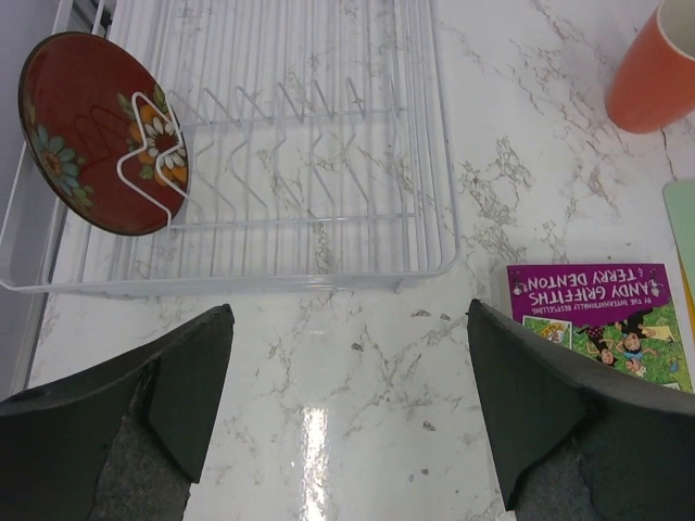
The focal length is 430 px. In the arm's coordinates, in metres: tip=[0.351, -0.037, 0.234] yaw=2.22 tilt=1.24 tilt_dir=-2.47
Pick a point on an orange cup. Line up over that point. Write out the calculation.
Orange cup: pixel (653, 91)
Where the gripper would land: (369, 377)
Error right in the image ≈ 0.243 m
Error up in the image ≈ 0.220 m
Image right, in the arm's axes = (cos(yaw), sin(yaw)) = (cos(2.22), sin(2.22)) = (-0.605, 0.797)
Image up, in the arm's axes = (-sin(yaw), cos(yaw)) = (-0.797, -0.605)
Move = error right · image right + error up · image up = 0.243 · (-0.605, 0.797) + 0.220 · (-0.797, -0.605) = (-0.322, 0.061) m
Target = tip + move = (0.351, -0.037) + (-0.322, 0.061) = (0.029, 0.024) m
Length of the move = √((-0.322)² + 0.061²) = 0.328 m
Already lined up (within 0.02 m)? 0.328 ≥ 0.02, so no
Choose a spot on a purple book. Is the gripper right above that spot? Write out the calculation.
Purple book: pixel (609, 312)
Where the gripper would land: (369, 377)
Error right in the image ≈ 0.192 m
Error up in the image ≈ 0.044 m
Image right, in the arm's axes = (cos(yaw), sin(yaw)) = (cos(2.22), sin(2.22)) = (-0.605, 0.797)
Image up, in the arm's axes = (-sin(yaw), cos(yaw)) = (-0.797, -0.605)
Move = error right · image right + error up · image up = 0.192 · (-0.605, 0.797) + 0.044 · (-0.797, -0.605) = (-0.151, 0.126) m
Target = tip + move = (0.351, -0.037) + (-0.151, 0.126) = (0.200, 0.089) m
Length of the move = √((-0.151)² + 0.126²) = 0.197 m
Lined up (within 0.02 m)? 0.197 ≥ 0.02, so no
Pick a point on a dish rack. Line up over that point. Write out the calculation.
Dish rack: pixel (307, 102)
Where the gripper would land: (369, 377)
Error right in the image ≈ -0.058 m
Error up in the image ≈ 0.275 m
Image right, in the arm's axes = (cos(yaw), sin(yaw)) = (cos(2.22), sin(2.22)) = (-0.605, 0.797)
Image up, in the arm's axes = (-sin(yaw), cos(yaw)) = (-0.797, -0.605)
Move = error right · image right + error up · image up = -0.058 · (-0.605, 0.797) + 0.275 · (-0.797, -0.605) = (-0.184, -0.213) m
Target = tip + move = (0.351, -0.037) + (-0.184, -0.213) = (0.167, -0.250) m
Length of the move = √((-0.184)² + (-0.213)²) = 0.281 m
Already lined up (within 0.02 m)? 0.281 ≥ 0.02, so no
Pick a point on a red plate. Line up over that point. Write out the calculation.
Red plate: pixel (78, 84)
Where the gripper would land: (369, 377)
Error right in the image ≈ -0.207 m
Error up in the image ≈ 0.199 m
Image right, in the arm's axes = (cos(yaw), sin(yaw)) = (cos(2.22), sin(2.22)) = (-0.605, 0.797)
Image up, in the arm's axes = (-sin(yaw), cos(yaw)) = (-0.797, -0.605)
Move = error right · image right + error up · image up = -0.207 · (-0.605, 0.797) + 0.199 · (-0.797, -0.605) = (-0.033, -0.285) m
Target = tip + move = (0.351, -0.037) + (-0.033, -0.285) = (0.318, -0.322) m
Length of the move = √((-0.033)² + (-0.285)²) = 0.287 m
Already lined up (within 0.02 m)? 0.287 ≥ 0.02, so no
